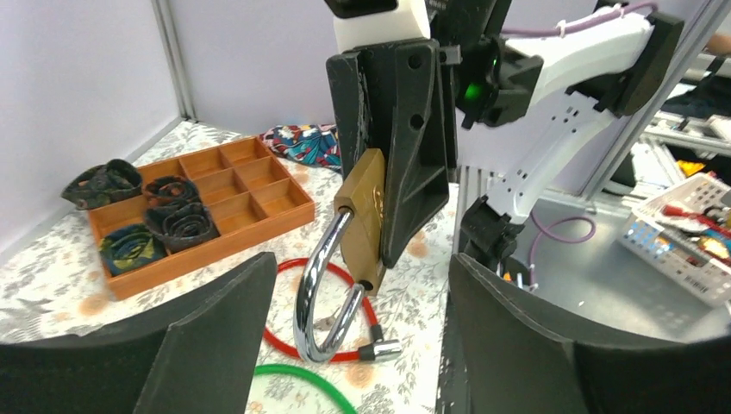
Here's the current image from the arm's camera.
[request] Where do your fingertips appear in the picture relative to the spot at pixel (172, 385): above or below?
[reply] above
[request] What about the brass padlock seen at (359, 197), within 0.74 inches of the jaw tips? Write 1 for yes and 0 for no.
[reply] 0
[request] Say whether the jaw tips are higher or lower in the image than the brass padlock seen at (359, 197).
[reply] lower
